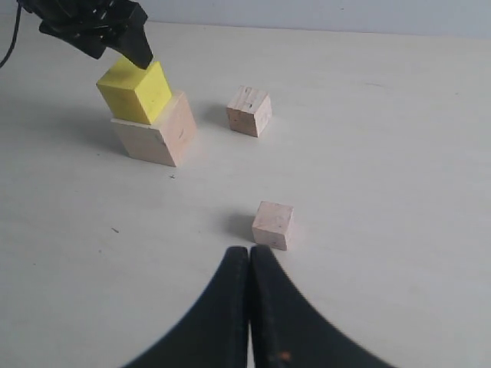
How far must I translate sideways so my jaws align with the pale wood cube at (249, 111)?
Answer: With respect to the gripper tips, the lateral displacement of the pale wood cube at (249, 111) is 11 millimetres right.
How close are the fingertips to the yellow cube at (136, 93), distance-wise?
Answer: The distance separating the yellow cube at (136, 93) from the fingertips is 390 millimetres.
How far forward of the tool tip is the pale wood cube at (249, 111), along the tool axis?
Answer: The pale wood cube at (249, 111) lies ahead of the gripper tips, along the gripper axis, by 429 millimetres.
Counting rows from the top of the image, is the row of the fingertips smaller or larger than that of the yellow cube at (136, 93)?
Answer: The row number is larger for the fingertips.
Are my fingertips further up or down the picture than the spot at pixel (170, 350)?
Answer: The fingertips are further up in the picture.
